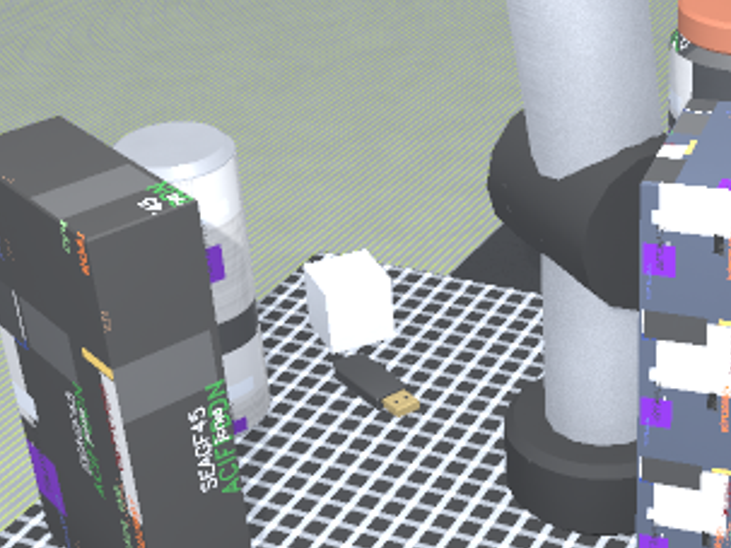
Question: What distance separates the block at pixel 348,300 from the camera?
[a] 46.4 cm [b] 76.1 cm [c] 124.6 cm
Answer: b

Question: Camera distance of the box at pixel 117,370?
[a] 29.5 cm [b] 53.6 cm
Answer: b

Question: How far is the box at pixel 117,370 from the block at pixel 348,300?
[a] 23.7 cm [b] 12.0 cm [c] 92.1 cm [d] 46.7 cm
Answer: a

